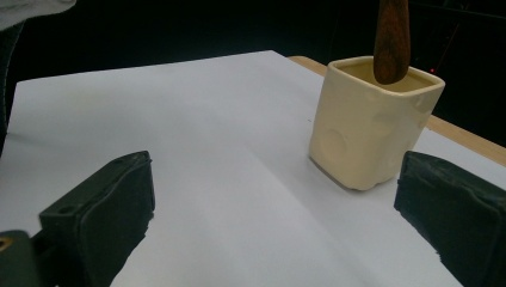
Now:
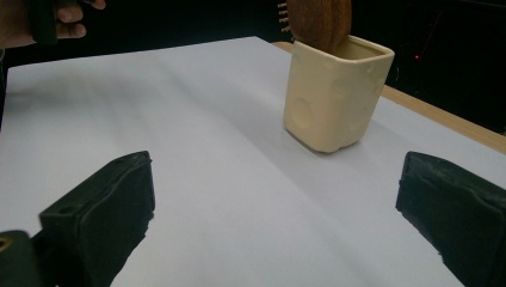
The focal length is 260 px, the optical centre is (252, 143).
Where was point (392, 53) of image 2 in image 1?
[442, 83]
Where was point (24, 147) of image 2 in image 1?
[25, 175]
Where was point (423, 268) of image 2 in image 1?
out of view
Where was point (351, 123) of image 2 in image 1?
[390, 159]
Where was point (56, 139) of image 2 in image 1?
[60, 166]
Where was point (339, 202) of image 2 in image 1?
[380, 256]
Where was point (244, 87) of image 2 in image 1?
[262, 108]
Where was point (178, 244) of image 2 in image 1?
out of view
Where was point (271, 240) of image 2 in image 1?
out of view
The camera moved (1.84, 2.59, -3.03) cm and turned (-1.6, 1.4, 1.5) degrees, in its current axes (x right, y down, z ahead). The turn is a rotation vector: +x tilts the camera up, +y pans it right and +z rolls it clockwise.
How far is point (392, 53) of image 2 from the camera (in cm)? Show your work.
Same point in image 1: (442, 83)
Lens distortion: small
Without the rotation = (442, 83) rotated by (1.6, -1.4, -1.5) degrees = (432, 72)
Shift in x = 432 - 392 = 40 px
Pixels from centre = 432 - 252 = 180 px
Depth = (focal length * move right - pixels from centre * move ahead) / shift = (260 * 1.84 - 180 * (-3.03)) / 40 = (478.4 - (-545.4)) / 40 = 1023.8 / 40 = 25.6 cm
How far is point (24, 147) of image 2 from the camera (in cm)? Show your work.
Same point in image 1: (25, 175)
Lens distortion: small
Without the rotation = (25, 175) rotated by (1.6, -1.4, -1.5) degrees = (15, 174)
Shift in y = 174 - 147 = 27 px
Pixels from centre = 174 - 143 = 31 px
Depth = (focal length * move down - pixels from centre * move ahead) / shift = (260 * 2.59 - 31 * (-3.03)) / 27 = (673.4 - (-93.93)) / 27 = 767.33 / 27 = 28.4 cm
